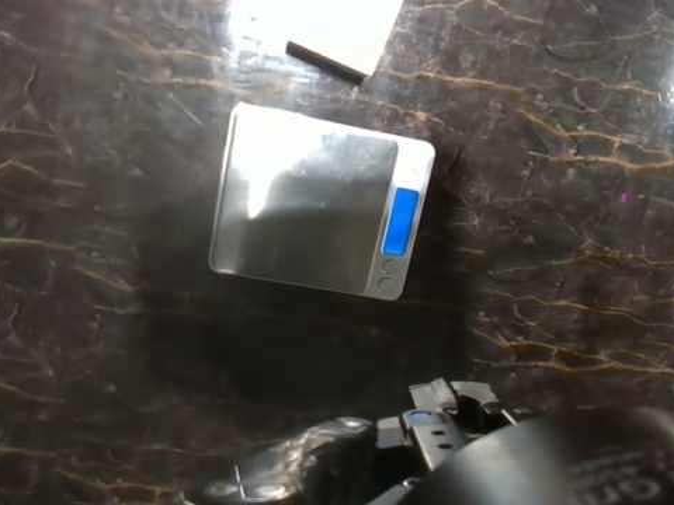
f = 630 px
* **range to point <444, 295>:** 43.0 centimeters.
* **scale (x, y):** <323, 199>
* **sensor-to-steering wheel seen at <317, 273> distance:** No steering wheel visible.
